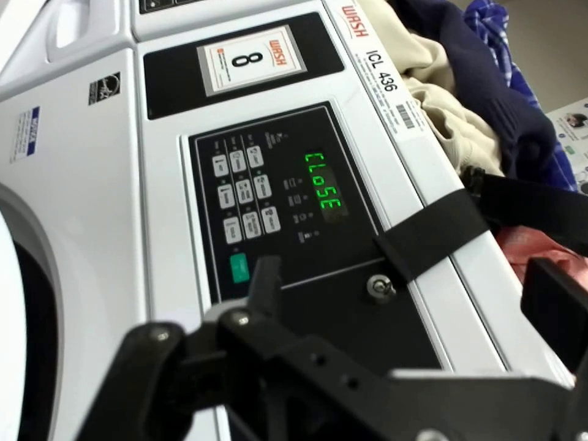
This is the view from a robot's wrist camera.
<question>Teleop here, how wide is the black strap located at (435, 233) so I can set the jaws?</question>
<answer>4 centimeters</answer>
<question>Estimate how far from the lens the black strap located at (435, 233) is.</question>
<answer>33 centimeters</answer>
